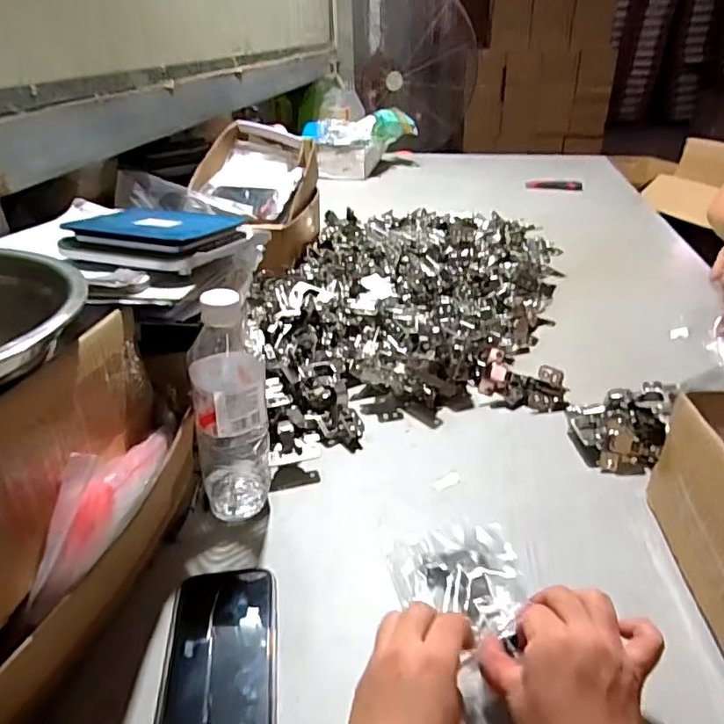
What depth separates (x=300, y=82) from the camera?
5.688 ft

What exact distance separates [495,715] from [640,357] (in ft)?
2.263

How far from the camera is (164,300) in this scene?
0.464 meters

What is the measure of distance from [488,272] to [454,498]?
1.730 ft

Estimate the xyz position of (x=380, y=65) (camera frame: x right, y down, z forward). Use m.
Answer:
(0.077, -1.265, 2.399)

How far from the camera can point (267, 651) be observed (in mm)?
423

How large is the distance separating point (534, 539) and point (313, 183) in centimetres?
91.4

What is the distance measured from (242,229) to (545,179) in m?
1.275

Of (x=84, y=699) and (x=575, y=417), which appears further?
(x=575, y=417)

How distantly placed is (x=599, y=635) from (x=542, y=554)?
14.5 cm

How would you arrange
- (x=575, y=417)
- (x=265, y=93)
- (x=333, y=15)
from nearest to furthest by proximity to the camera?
(x=575, y=417)
(x=265, y=93)
(x=333, y=15)

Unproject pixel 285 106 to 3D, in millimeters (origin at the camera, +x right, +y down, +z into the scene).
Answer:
(-295, -979, 2157)

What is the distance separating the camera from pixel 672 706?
0.393m

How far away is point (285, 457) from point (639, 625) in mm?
366

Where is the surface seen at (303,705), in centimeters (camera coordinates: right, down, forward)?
(-4.2, 24.9, 40.6)

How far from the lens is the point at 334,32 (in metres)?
2.059

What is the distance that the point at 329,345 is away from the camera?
756 mm

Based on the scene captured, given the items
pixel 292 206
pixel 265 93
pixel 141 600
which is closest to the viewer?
pixel 141 600

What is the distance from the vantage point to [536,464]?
0.607m

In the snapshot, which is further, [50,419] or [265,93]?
[265,93]

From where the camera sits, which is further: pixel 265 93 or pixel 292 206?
pixel 265 93

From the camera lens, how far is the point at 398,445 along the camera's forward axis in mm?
648

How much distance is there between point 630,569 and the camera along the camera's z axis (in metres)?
0.492
